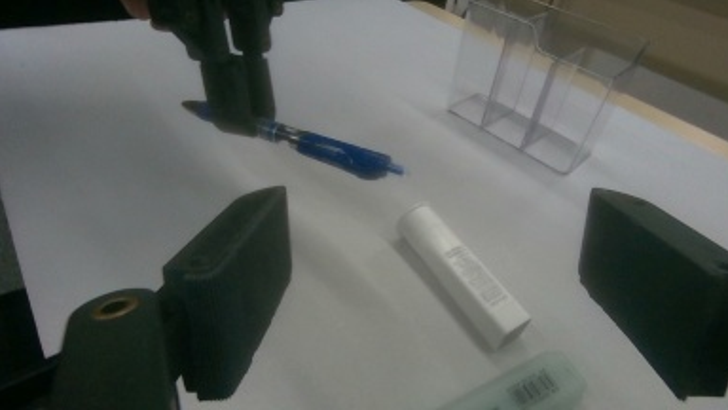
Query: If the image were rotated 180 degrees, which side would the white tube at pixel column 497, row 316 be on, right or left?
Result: Left
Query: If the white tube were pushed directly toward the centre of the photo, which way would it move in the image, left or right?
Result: Left
